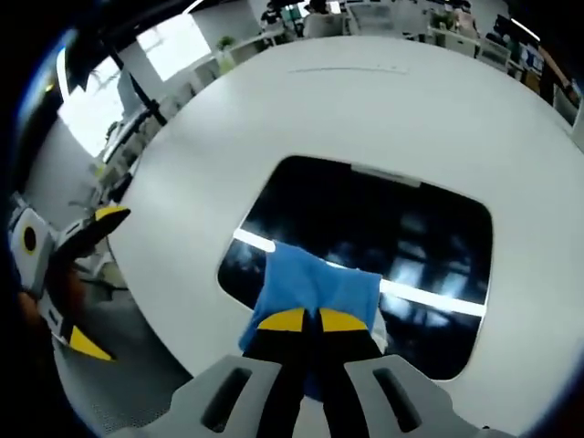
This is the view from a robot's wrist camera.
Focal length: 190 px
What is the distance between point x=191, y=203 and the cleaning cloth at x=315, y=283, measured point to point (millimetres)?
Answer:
Roughly 202 mm in a straight line.
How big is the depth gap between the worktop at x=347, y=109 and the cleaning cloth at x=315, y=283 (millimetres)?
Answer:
I'd say 117 mm.
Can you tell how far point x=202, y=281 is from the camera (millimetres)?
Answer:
Somewhere near 169 mm.
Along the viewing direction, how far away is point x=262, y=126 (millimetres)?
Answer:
Roughly 264 mm.
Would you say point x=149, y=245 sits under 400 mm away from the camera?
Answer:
Yes
